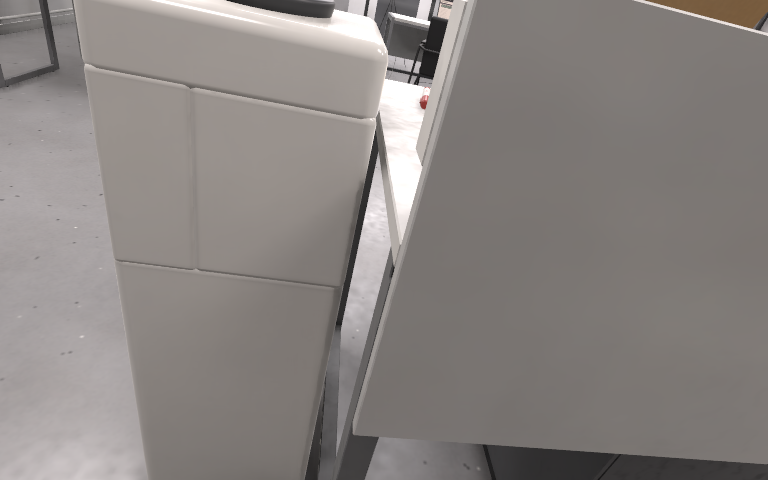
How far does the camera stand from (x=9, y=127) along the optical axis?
218.3 cm

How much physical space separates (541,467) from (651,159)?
0.778 m

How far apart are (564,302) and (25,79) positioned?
3622mm

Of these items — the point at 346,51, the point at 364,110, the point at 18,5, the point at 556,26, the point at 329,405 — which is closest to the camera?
the point at 556,26

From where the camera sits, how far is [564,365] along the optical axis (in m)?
0.434

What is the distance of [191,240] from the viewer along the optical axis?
1.887 ft

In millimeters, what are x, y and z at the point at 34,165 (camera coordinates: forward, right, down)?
(1928, -1598, -341)

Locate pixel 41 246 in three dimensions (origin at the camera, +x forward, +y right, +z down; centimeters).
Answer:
(149.4, -121.4, 2.3)

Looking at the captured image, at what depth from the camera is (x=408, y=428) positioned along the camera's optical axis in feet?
1.563

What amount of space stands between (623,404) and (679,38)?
1.262 ft

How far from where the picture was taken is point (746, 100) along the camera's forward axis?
11.59 inches

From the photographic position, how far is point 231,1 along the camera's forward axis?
486 millimetres

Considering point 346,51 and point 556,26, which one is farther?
point 346,51

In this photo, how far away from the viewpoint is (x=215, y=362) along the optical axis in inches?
27.66

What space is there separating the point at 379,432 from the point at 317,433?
725mm

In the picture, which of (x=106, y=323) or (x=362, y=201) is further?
(x=106, y=323)

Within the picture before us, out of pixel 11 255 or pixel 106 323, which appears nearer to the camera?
pixel 106 323

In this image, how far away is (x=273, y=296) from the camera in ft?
2.082

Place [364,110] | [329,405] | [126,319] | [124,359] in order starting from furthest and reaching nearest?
[124,359] → [329,405] → [126,319] → [364,110]

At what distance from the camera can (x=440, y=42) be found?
3.577m

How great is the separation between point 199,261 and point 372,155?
524mm

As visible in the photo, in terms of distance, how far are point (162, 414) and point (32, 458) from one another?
1.437 ft

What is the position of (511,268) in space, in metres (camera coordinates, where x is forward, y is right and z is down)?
(0.362, 0.110, 0.024)
